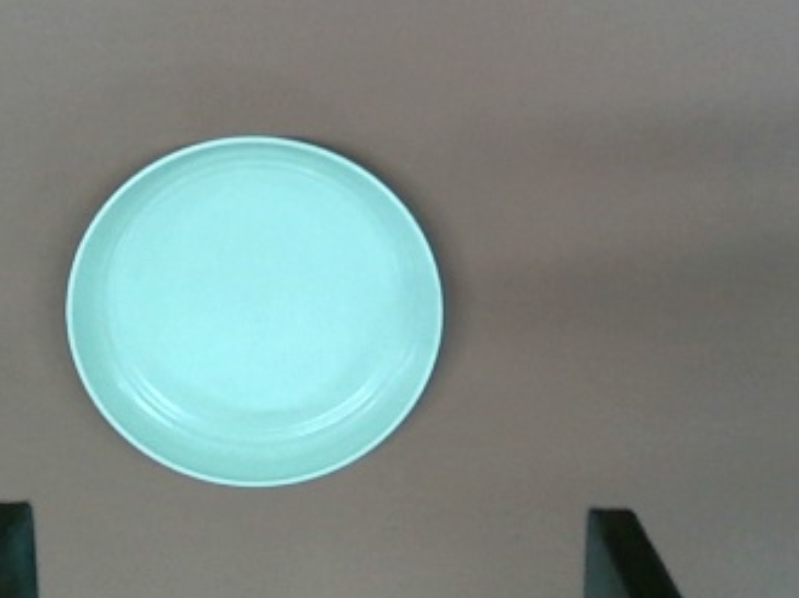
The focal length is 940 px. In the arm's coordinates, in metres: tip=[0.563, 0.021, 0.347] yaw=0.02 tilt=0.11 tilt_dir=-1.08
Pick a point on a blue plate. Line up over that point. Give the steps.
Blue plate: pixel (260, 311)
Going straight down, the gripper lands at: (323, 168)
Error right in the image ≈ -0.037 m
Error up in the image ≈ -0.082 m
Image right, in the arm's axes = (cos(yaw), sin(yaw)) = (cos(0.02), sin(0.02)) = (1.000, 0.020)
Image up, in the arm's axes = (-sin(yaw), cos(yaw)) = (-0.020, 1.000)
Move = error right × image right + error up × image up = -0.037 × (1.000, 0.020) + (-0.082) × (-0.020, 1.000) = (-0.035, -0.083) m
Goal = tip + move = (0.563, 0.021) + (-0.035, -0.083) = (0.528, -0.062) m
Length of the move = √((-0.035)² + (-0.083)²) = 0.090 m
Lined up before moving (within 0.02 m)? 0.090 ≥ 0.02, so no
